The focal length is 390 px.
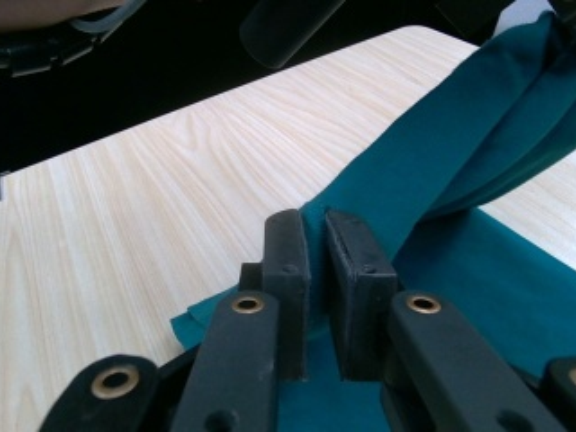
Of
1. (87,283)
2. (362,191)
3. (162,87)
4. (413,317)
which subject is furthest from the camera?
(162,87)

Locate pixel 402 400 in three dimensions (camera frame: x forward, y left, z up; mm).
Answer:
(69, -20, -33)

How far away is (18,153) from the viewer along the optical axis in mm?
914

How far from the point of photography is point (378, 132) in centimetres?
37.1

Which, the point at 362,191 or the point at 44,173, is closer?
the point at 362,191

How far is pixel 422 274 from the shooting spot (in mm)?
255

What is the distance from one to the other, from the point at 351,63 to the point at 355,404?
39.0 centimetres

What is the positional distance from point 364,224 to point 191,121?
348 millimetres

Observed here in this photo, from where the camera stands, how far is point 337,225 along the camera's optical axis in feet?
0.33

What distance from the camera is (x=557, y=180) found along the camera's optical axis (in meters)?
0.31

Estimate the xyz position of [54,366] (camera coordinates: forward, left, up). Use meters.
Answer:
(0.233, 0.143, -0.092)

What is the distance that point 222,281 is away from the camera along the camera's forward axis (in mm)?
267

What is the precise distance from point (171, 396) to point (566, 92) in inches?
6.53

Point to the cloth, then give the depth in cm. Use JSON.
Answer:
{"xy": [454, 152], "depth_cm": 14.5}

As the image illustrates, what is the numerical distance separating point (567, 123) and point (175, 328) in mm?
223

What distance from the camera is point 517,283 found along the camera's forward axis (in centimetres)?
24.3

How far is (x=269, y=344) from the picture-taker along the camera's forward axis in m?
0.06

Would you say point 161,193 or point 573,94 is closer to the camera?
point 573,94
